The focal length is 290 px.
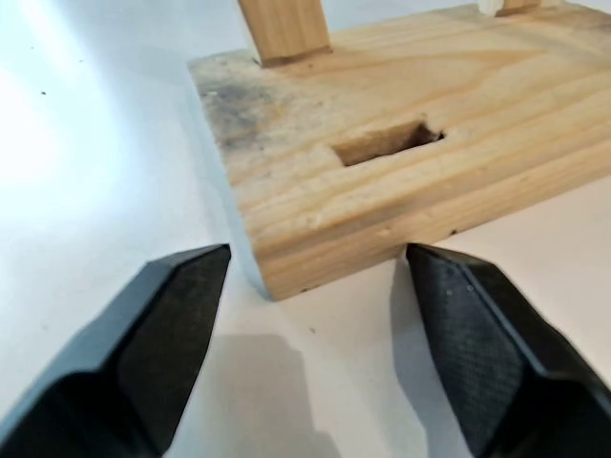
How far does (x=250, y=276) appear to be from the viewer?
0.106 metres

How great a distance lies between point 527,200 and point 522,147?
2.7cm

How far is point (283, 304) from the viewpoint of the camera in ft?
0.324

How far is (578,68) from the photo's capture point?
0.126 meters

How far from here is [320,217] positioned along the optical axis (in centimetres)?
8.5

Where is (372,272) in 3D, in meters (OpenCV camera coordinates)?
(0.023, 0.010, 0.104)

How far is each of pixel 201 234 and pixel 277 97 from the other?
68mm

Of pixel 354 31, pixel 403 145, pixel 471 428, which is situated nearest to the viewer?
pixel 471 428

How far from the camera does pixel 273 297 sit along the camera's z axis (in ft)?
0.320

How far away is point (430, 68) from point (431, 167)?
72 millimetres

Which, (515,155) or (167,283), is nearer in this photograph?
(167,283)

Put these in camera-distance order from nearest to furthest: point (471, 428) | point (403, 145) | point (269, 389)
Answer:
point (471, 428), point (269, 389), point (403, 145)

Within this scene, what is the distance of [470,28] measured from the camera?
16.2 cm

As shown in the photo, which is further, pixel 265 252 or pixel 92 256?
pixel 92 256

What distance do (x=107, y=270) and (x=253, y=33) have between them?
123 mm

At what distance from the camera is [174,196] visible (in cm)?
13.1

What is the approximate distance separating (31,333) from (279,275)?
0.086 m

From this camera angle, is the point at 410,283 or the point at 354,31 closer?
the point at 410,283

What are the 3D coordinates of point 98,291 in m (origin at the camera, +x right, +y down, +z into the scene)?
(-0.075, 0.017, 0.104)

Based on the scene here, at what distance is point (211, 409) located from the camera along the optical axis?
8.1cm

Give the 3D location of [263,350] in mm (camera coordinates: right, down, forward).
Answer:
(-14, 33, 90)

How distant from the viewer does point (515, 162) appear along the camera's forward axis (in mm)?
96

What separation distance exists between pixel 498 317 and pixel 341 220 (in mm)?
44
